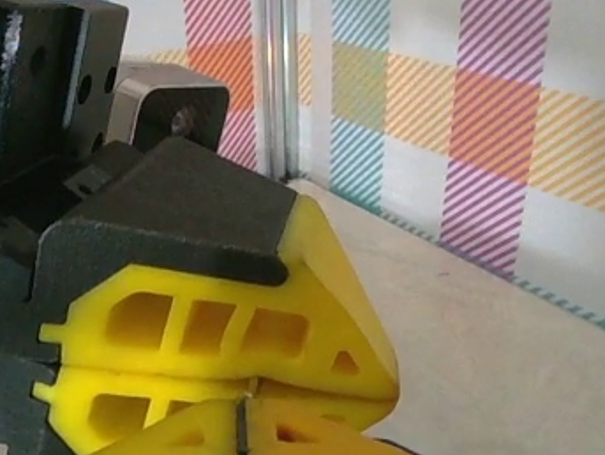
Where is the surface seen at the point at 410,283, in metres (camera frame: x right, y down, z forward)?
(0.093, 0.048, 0.626)

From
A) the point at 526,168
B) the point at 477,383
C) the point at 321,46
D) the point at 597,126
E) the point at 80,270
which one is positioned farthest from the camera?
the point at 321,46

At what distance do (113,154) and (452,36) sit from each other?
0.546 m

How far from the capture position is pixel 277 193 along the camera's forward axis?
0.455 feet

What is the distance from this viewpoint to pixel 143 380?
114 millimetres

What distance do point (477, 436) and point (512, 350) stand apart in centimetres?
10.1

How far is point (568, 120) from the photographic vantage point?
1.868 ft

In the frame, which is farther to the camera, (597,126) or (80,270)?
(597,126)

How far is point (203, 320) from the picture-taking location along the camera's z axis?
0.115m

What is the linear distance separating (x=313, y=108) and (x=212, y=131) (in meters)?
0.630

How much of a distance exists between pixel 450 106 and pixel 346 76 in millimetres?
149

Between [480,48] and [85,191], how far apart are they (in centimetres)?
54.9

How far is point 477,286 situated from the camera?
0.620 metres

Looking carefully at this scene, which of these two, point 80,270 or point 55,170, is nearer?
point 80,270

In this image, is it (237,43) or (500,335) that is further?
(237,43)

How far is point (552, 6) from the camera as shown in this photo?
552 millimetres

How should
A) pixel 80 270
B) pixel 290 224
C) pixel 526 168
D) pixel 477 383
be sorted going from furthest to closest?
1. pixel 526 168
2. pixel 477 383
3. pixel 290 224
4. pixel 80 270

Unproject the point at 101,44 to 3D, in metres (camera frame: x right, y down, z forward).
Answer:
(-0.041, -0.037, 0.137)

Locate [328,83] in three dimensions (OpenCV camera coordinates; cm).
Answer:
(3.0, -16.5, 79.5)

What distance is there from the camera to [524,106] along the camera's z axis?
599 millimetres

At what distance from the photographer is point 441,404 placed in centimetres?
48.5

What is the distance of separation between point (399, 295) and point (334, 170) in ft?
0.853

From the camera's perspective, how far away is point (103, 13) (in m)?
0.133
